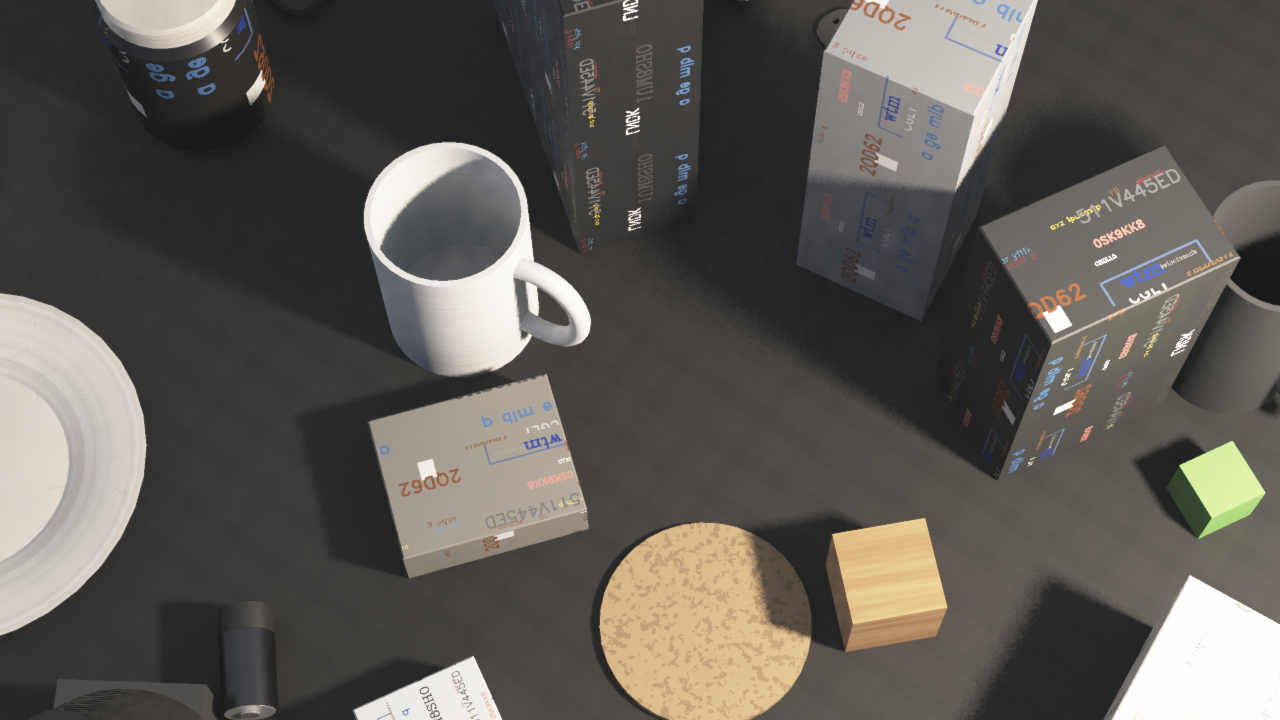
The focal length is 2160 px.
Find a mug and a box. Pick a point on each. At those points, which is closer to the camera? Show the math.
Mug: pixel (457, 237), depth ~ 109.3 cm
Box: pixel (1081, 310), depth ~ 91.1 cm
Depths: 91.1 < 109.3
Closer: box
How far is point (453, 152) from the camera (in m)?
1.015
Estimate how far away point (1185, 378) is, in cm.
105.0
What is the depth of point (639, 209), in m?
1.078
